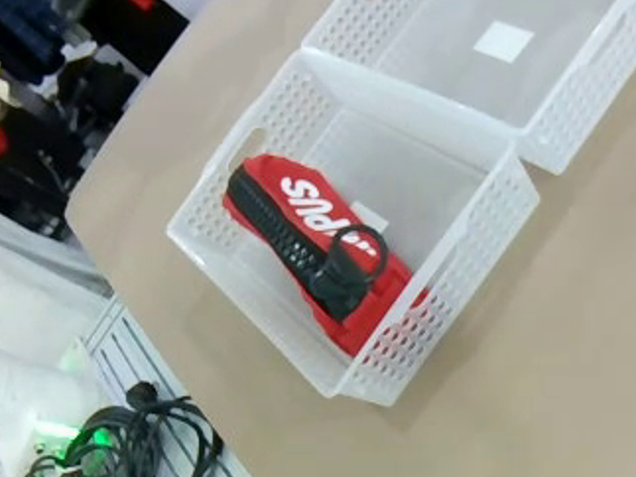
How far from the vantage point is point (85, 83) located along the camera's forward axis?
10.291 feet

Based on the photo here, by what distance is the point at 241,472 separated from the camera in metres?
0.774

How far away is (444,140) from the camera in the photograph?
1.900 ft

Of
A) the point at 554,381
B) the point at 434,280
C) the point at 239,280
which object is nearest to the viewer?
the point at 554,381

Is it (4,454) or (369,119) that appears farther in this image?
(4,454)

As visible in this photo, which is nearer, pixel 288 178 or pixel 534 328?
pixel 534 328

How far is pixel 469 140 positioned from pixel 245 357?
0.906ft

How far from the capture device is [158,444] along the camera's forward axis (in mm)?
867

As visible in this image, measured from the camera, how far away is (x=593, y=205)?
483 millimetres

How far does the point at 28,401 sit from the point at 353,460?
0.575 m

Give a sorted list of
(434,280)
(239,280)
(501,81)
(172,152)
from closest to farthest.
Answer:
(434,280) → (501,81) → (239,280) → (172,152)

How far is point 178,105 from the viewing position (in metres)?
0.930

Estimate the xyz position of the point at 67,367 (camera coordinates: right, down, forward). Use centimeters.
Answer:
(-38.1, 18.7, 103.2)

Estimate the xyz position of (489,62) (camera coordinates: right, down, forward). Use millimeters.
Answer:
(148, -157, 609)

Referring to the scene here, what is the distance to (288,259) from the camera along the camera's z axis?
1.656 ft

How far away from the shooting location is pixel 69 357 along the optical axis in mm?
1052

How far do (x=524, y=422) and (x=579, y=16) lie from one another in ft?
1.134

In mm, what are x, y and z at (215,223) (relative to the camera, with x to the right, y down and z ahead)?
(-99, -15, 688)

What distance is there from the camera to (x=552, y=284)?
47.7 cm

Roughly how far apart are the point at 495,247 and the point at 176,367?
35.2 cm

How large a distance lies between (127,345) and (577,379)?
2.370 feet

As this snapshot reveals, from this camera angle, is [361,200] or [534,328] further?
[361,200]

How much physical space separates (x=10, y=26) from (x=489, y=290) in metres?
1.648
